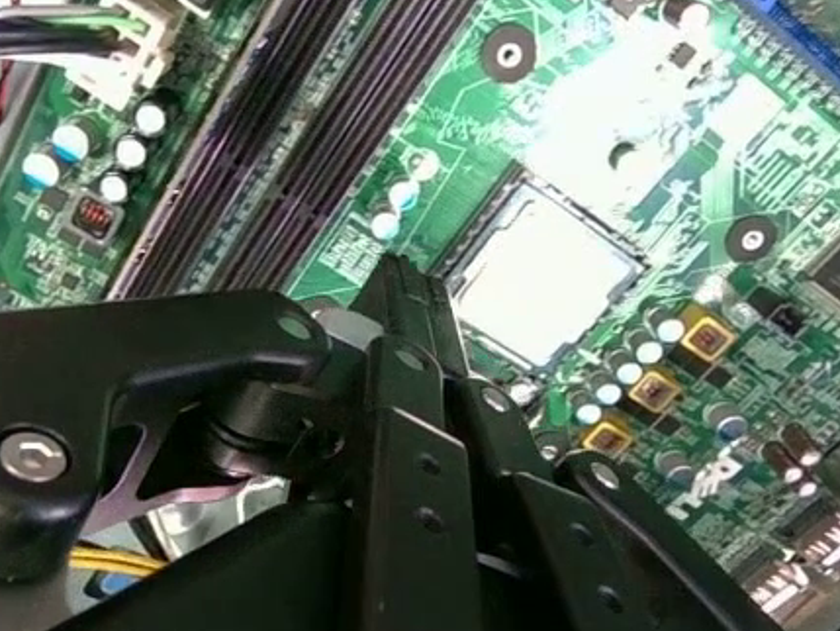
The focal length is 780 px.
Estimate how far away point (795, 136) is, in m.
0.175
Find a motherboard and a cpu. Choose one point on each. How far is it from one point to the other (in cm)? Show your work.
Motherboard: pixel (817, 167), depth ≈ 17.8 cm
Cpu: pixel (543, 275), depth ≈ 18.5 cm
Offset across the image ≈ 6.7 cm
Depth offset = 18.5 − 17.8 = 0.7 cm
Straight-line distance = √(offset across the image² + depth offset²) = √(6.7² + 0.7²) = 6.7 cm
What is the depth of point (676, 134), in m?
0.174
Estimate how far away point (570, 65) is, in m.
0.167
